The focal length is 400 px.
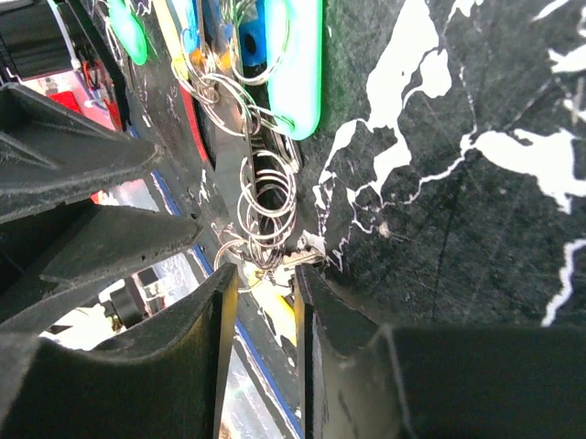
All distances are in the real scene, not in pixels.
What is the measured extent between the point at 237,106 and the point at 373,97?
58 millimetres

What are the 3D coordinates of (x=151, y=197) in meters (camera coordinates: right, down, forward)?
(-0.139, -0.022, 0.387)

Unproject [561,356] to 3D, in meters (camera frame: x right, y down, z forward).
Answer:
(0.022, 0.011, 0.033)

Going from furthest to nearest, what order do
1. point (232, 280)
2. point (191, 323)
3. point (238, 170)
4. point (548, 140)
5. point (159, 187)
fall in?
point (159, 187) > point (238, 170) > point (232, 280) > point (191, 323) > point (548, 140)

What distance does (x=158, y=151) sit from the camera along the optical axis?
0.148 metres

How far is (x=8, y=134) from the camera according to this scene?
162mm

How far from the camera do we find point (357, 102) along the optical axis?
0.095m

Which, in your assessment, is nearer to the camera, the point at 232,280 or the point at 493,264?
the point at 493,264

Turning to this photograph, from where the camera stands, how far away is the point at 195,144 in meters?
0.211

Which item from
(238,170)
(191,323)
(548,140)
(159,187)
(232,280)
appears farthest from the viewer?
(159,187)

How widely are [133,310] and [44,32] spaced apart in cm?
75.6

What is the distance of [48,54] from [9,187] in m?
0.262

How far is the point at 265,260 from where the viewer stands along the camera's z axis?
180mm

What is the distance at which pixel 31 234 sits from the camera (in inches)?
7.25

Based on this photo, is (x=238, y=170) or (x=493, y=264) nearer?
(x=493, y=264)

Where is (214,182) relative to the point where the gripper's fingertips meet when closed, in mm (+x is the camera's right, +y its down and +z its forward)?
(-30, -39, 59)

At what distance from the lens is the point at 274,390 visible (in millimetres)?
285

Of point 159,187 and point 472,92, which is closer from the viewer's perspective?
point 472,92

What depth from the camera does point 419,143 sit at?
0.085 metres

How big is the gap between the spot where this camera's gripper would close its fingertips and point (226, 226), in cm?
8.0

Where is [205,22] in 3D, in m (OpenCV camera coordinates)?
(-0.029, -0.066, 0.132)

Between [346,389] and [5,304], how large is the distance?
18.0 cm

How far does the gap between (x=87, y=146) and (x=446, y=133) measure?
0.439 feet

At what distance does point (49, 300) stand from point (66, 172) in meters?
0.064

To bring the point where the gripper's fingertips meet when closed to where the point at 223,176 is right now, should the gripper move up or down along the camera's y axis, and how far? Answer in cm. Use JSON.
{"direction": "up", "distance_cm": 4.0}

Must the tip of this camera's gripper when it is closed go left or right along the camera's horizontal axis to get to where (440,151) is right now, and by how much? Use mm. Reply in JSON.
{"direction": "right", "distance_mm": 41}

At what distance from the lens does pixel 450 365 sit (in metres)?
0.032
